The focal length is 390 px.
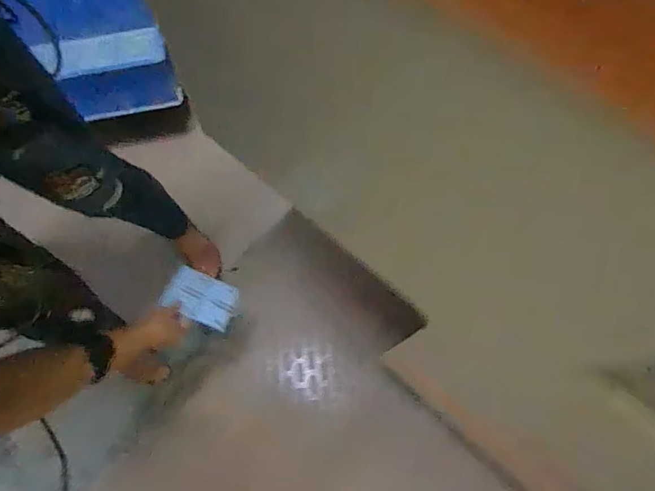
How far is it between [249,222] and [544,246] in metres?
0.883

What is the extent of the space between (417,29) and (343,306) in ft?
2.747

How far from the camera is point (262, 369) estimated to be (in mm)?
1094

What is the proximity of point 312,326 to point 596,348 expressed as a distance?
2.482ft

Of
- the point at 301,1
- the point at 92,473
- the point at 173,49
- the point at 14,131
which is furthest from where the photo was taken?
the point at 92,473

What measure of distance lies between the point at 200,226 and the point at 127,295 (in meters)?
0.292

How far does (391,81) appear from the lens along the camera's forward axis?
18.73 inches

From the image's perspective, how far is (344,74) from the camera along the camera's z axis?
1.570 ft

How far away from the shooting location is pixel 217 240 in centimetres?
121.5

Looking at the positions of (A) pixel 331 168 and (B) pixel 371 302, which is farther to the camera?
(B) pixel 371 302

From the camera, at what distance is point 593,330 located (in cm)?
50.7

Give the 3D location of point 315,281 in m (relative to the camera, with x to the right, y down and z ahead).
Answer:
(-0.038, 0.107, 1.181)

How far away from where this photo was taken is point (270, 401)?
3.453ft

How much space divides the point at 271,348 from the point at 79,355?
2.191 ft

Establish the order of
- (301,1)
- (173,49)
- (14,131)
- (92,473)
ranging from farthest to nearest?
(92,473) → (14,131) → (173,49) → (301,1)

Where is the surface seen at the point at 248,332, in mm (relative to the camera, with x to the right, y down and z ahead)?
(-234, 255, 1151)

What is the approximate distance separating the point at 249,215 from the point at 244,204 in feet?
0.129

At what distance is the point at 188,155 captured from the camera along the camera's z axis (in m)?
1.194

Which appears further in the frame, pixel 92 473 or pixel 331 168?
pixel 92 473

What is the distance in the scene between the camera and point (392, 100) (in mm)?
495

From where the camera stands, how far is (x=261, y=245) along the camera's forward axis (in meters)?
1.221

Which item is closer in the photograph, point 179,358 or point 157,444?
point 157,444

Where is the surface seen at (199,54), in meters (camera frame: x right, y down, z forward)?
(-0.154, -0.228, 0.468)
